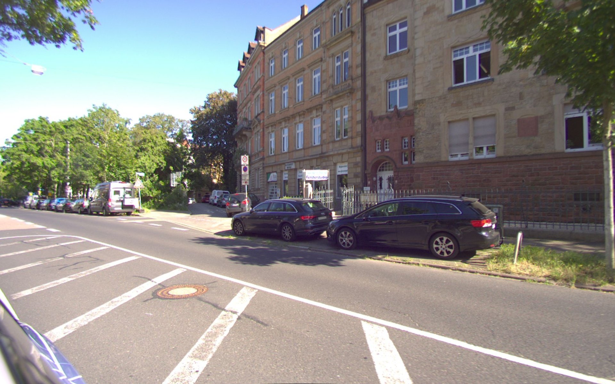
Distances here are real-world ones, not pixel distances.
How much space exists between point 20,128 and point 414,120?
58.3 m

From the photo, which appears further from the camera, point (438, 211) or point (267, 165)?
point (267, 165)

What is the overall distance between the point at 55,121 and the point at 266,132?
120ft

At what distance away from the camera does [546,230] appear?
9983 millimetres

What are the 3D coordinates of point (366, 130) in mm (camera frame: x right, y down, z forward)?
(4182, -3873, 20956)

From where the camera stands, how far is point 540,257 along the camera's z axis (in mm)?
6787

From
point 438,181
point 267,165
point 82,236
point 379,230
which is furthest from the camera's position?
point 267,165

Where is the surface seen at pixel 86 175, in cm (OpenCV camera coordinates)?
(-2406, -171, 3555)

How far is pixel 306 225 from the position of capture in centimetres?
1063

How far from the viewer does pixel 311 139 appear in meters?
25.9

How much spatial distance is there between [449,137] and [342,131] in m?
8.36

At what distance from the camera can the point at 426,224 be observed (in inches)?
314

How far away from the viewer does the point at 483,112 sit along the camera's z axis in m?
14.8

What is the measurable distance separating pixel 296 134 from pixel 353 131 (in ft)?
23.8

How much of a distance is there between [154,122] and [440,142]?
5945 cm

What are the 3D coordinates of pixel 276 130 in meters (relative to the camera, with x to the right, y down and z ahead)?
(-2.46, -5.59, 30.16)

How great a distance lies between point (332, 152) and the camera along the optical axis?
75.7 feet

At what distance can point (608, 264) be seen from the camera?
241 inches

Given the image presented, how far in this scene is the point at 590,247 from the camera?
326 inches

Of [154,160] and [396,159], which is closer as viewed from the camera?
[396,159]

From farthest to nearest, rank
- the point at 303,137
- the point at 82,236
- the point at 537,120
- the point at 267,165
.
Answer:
the point at 267,165 > the point at 303,137 > the point at 537,120 > the point at 82,236

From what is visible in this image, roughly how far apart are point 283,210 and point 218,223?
25.1 feet

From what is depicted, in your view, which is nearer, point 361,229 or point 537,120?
point 361,229
